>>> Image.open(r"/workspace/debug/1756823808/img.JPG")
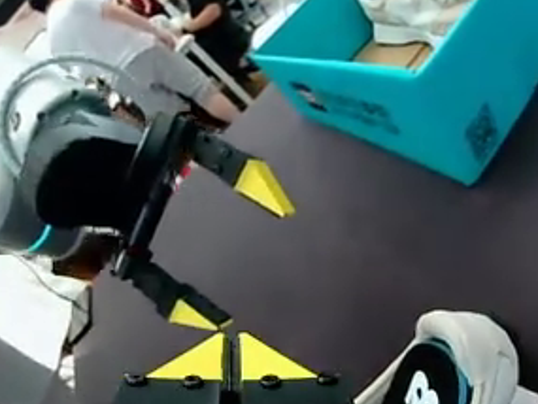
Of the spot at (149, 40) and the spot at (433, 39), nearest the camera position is the spot at (433, 39).
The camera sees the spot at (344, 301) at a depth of 38 centimeters.
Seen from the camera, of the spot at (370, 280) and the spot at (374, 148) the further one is the spot at (374, 148).
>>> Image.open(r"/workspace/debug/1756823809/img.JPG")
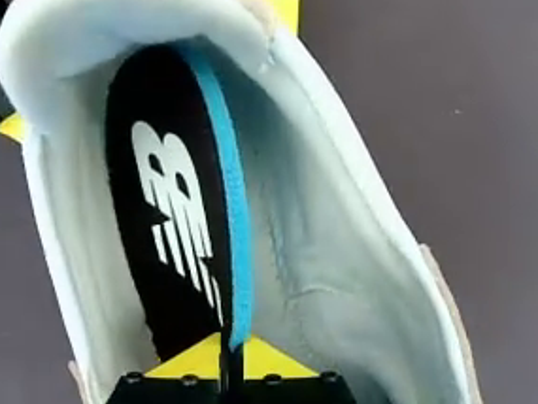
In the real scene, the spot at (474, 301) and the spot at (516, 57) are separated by 13 centimeters, point to point.
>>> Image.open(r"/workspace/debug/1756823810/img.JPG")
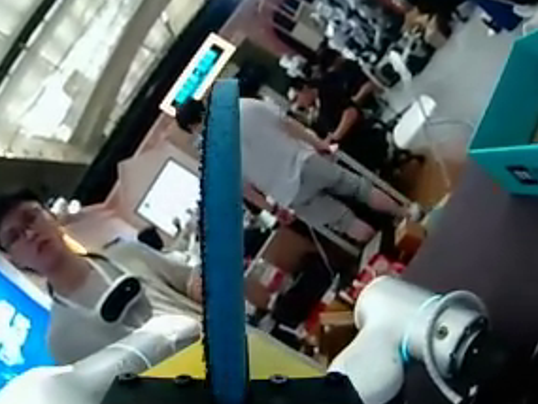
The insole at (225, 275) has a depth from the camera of 9 centimeters.
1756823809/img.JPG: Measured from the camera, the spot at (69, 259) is 9 centimeters away.
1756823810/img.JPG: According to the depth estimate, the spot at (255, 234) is 295 centimeters from the camera.
